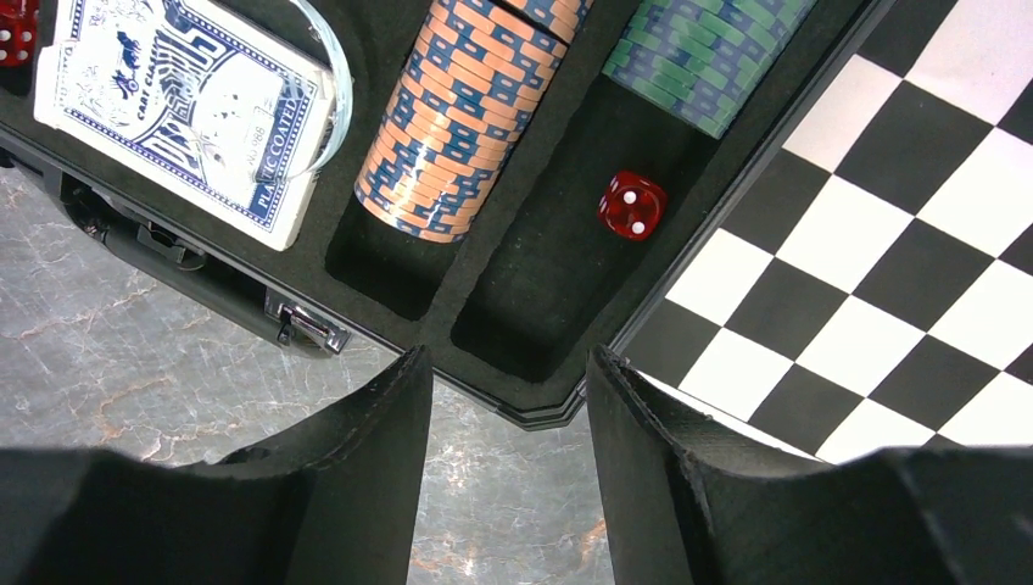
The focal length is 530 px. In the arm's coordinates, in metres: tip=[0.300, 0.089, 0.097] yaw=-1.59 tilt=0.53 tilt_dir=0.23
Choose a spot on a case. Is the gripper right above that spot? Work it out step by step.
Case: pixel (543, 289)
Spot straight below the gripper: (532, 280)
Offset right in the image: about 0.004 m
Offset up in the image: about -0.004 m
Image right, in the arm's axes = (cos(yaw), sin(yaw)) = (cos(-1.59), sin(-1.59)) = (-0.019, -1.000)
Image up, in the arm's axes = (-sin(yaw), cos(yaw)) = (1.000, -0.019)
Move = offset right * image right + offset up * image up = 0.004 * (-0.019, -1.000) + (-0.004) * (1.000, -0.019) = (-0.004, -0.004) m
Goal = tip + move = (0.300, 0.089) + (-0.004, -0.004) = (0.296, 0.085) m
Length of the move = sqrt((-0.004)^2 + (-0.004)^2) = 0.006 m
Lined up (within 0.02 m)? 0.006 < 0.02, so yes
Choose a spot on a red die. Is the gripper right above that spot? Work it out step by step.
Red die: pixel (632, 204)
Spot straight below the gripper: (532, 280)
Offset right in the image: about 0.034 m
Offset up in the image: about 0.035 m
Image right, in the arm's axes = (cos(yaw), sin(yaw)) = (cos(-1.59), sin(-1.59)) = (-0.019, -1.000)
Image up, in the arm's axes = (-sin(yaw), cos(yaw)) = (1.000, -0.019)
Move = offset right * image right + offset up * image up = 0.034 * (-0.019, -1.000) + 0.035 * (1.000, -0.019) = (0.034, -0.035) m
Goal = tip + move = (0.300, 0.089) + (0.034, -0.035) = (0.334, 0.054) m
Length of the move = sqrt(0.034^2 + (-0.035)^2) = 0.049 m
Lined up (within 0.02 m)? 0.049 >= 0.02, so no
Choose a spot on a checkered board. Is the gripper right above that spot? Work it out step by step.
Checkered board: pixel (837, 332)
Spot straight below the gripper: (532, 280)
Offset right in the image: about 0.129 m
Offset up in the image: about -0.028 m
Image right, in the arm's axes = (cos(yaw), sin(yaw)) = (cos(-1.59), sin(-1.59)) = (-0.019, -1.000)
Image up, in the arm's axes = (-sin(yaw), cos(yaw)) = (1.000, -0.019)
Move = offset right * image right + offset up * image up = 0.129 * (-0.019, -1.000) + (-0.028) * (1.000, -0.019) = (-0.030, -0.128) m
Goal = tip + move = (0.300, 0.089) + (-0.030, -0.128) = (0.270, -0.039) m
Length of the move = sqrt((-0.030)^2 + (-0.128)^2) = 0.131 m
Lined up (within 0.02 m)? 0.131 >= 0.02, so no
